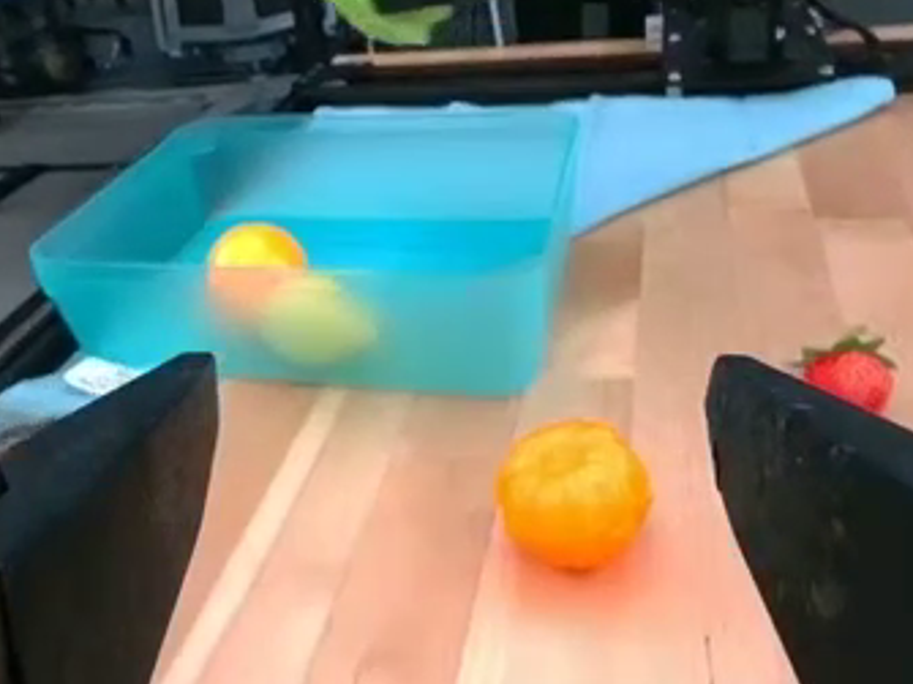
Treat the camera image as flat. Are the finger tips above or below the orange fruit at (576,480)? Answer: The finger tips appear above the orange fruit at (576,480) in the camera image.
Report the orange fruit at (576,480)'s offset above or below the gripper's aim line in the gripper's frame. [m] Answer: Go 0.115 m down.
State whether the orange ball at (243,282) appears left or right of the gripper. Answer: Hmm, left.
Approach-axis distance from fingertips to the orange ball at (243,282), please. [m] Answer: 0.263 m more.
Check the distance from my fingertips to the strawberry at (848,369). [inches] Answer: About 10.9 in.
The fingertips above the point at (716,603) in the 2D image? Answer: Yes.
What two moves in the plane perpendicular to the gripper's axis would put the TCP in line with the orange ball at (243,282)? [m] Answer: Move the gripper 0.074 m left and 0.095 m down.
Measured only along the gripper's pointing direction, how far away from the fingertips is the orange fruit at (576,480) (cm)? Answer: Looks like 14.5 cm.
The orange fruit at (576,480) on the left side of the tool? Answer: no
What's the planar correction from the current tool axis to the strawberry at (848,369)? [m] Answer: The in-plane displacement from the gripper axis to the strawberry at (848,369) amounts to 0.164 m right and 0.104 m down.
